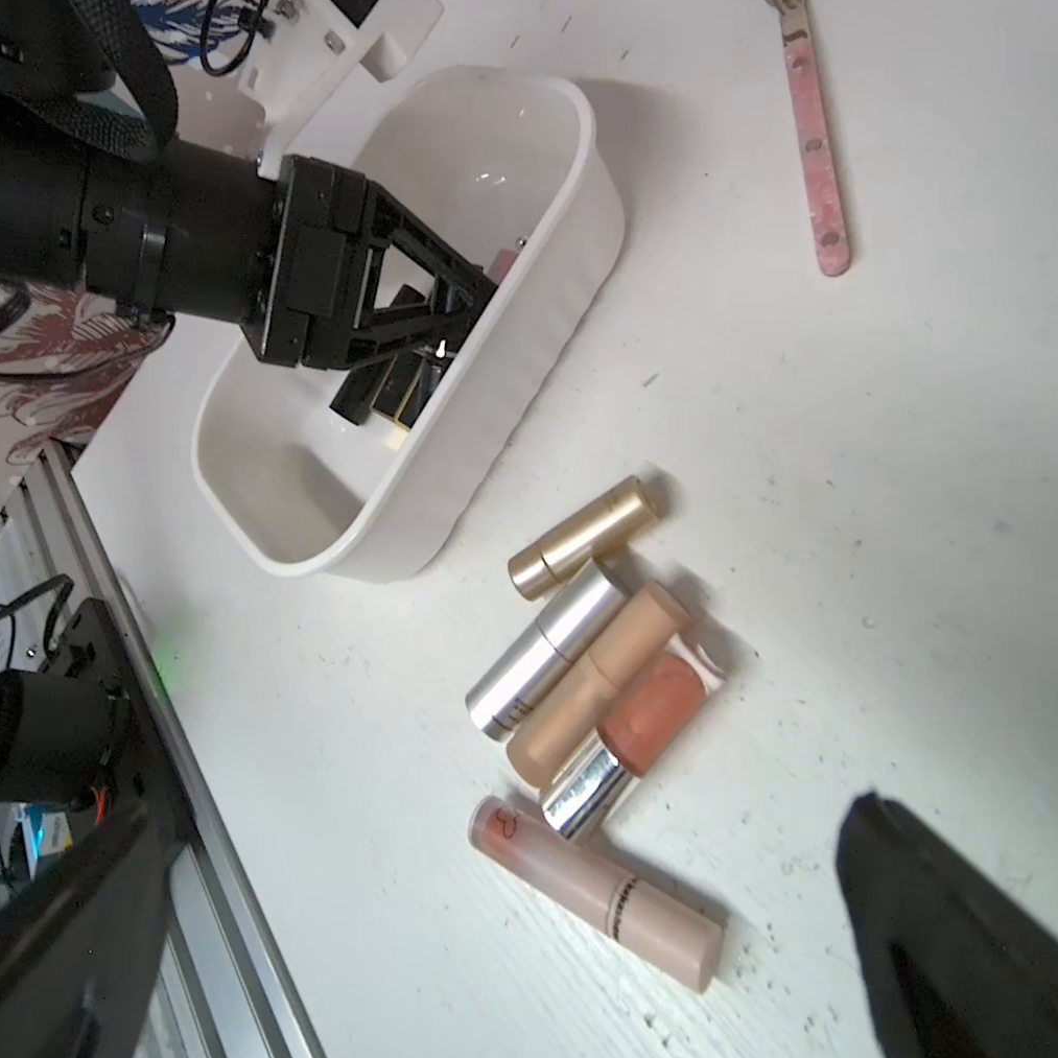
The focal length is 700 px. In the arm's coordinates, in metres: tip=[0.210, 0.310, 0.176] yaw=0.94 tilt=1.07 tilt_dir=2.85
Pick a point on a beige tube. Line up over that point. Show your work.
Beige tube: pixel (655, 925)
Spot straight below the gripper: (783, 851)
Gap right in the picture ≈ -0.037 m
Gap up in the picture ≈ -0.020 m
Picture right, in the arm's axes = (cos(yaw), sin(yaw)) = (cos(0.94), sin(0.94)) = (0.590, 0.808)
Picture up, in the arm's axes = (-sin(yaw), cos(yaw)) = (-0.808, 0.590)
Move = gap right × picture right + gap up × picture up = -0.037 × (0.590, 0.808) + (-0.020) × (-0.808, 0.590) = (-0.006, -0.042) m
Goal = tip + move = (0.210, 0.310) + (-0.006, -0.042) = (0.204, 0.268) m
Distance to move = √((-0.006)² + (-0.042)²) = 0.042 m
Lined up to begin with (within 0.02 m)? 0.042 ≥ 0.02, so no
